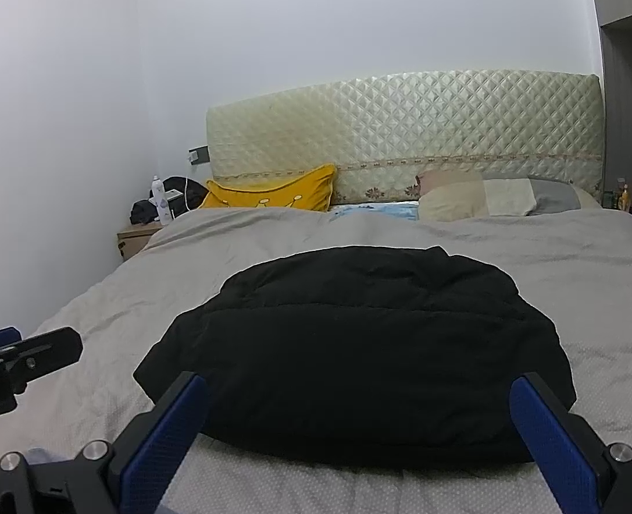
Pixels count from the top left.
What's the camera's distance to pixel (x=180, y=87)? 1665mm.
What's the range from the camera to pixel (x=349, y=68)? 1376mm.
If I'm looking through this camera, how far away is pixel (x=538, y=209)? 962mm.
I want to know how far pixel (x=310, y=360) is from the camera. 365mm.
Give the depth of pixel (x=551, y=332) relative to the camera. 366mm.
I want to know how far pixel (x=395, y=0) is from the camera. 1201mm.
